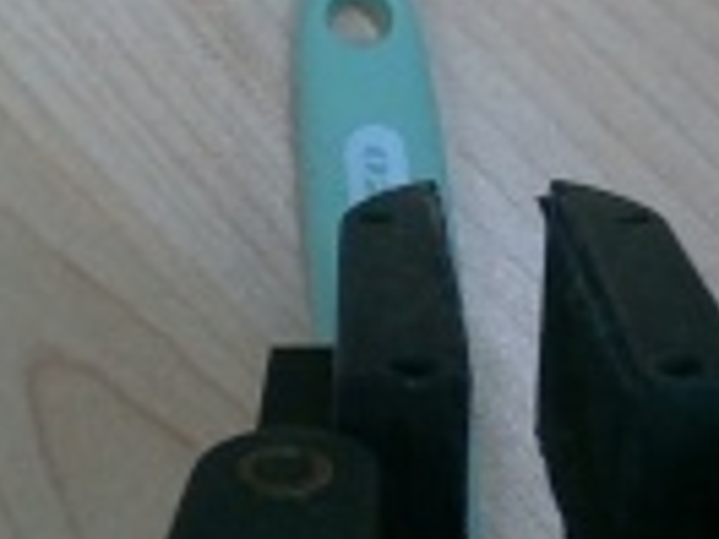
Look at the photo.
Estimate, in the real 3D scene, the distance from pixel (716, 8) to pixel (645, 449). (in inches) Round it. Return JSON.

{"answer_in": 4}

I'd like the distance from the camera to pixel (35, 313). (in inches) Round it. Return JSON.

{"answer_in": 6}

What is the direct line distance between pixel (193, 176) and pixel (596, 84) (inches)? Round it. Return JSON.

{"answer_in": 2}

